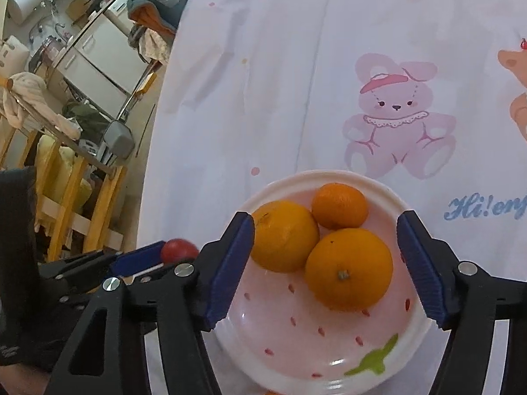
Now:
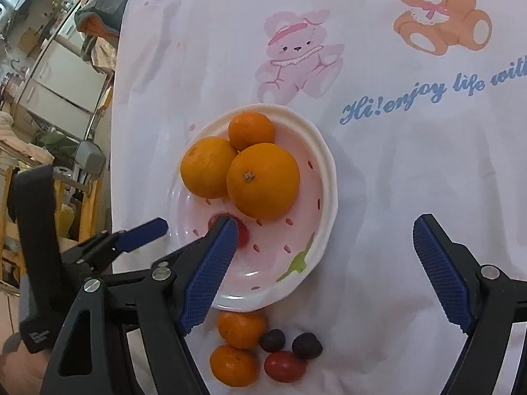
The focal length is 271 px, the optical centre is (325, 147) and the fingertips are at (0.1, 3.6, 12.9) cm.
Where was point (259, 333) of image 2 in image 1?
out of view
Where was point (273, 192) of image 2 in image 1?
[362, 289]
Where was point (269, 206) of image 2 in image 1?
[354, 303]
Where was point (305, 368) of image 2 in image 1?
out of view
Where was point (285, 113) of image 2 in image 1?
[383, 192]
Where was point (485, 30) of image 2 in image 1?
out of view
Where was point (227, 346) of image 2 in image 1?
out of view
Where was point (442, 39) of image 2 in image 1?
out of view
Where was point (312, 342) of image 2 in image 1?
out of view
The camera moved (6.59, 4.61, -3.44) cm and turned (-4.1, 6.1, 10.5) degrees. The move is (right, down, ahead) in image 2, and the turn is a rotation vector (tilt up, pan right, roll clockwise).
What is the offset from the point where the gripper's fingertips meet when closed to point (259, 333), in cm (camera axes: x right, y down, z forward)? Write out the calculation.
In image 1: out of view, so can't triangulate
Estimated depth ≈ 17.9 cm
Right of the camera ≈ -5.5 cm
Down from the camera ≈ 15.3 cm
Offset = (right, down, depth) - fingertips = (-5.5, 15.3, 17.9) - (0.1, 3.6, 12.9) = (-5.6, 11.7, 5.0) cm
If I closed now, would that point be between the fingertips? no
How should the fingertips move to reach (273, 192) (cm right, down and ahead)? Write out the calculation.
In image 1: (362, 289)
Lens distortion: too large to triangulate
Estimated depth ≈ 20.1 cm
Right of the camera ≈ -4.0 cm
Down from the camera ≈ 3.4 cm
Offset = (right, down, depth) - fingertips = (-4.0, 3.4, 20.1) - (0.1, 3.6, 12.9) = (-4.1, -0.2, 7.2) cm
If I closed now, would that point be between the fingertips? no
